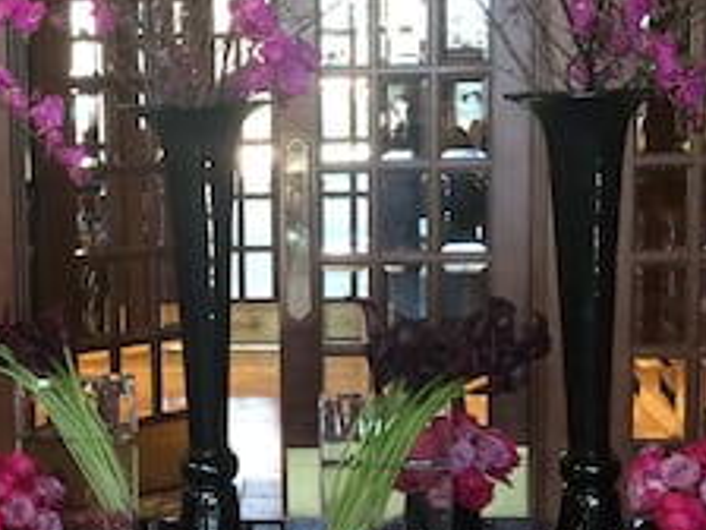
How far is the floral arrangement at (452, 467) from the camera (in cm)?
209.6
